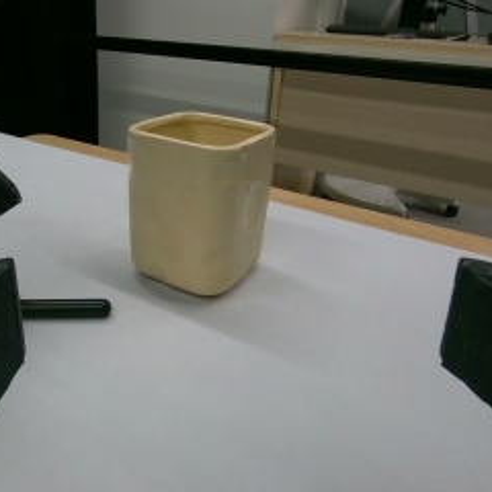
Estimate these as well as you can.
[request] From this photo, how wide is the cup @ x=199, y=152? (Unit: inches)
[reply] Around 3.7 inches across.
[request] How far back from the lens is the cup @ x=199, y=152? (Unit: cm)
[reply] Somewhere near 25.7 centimetres.
